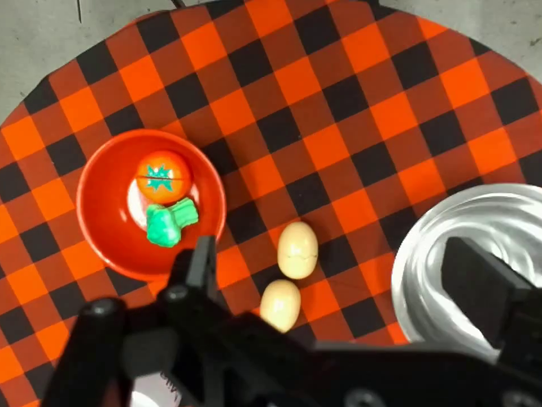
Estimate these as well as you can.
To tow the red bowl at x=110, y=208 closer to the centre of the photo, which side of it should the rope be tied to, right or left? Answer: right
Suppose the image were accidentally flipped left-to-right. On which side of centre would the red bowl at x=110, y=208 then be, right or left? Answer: right
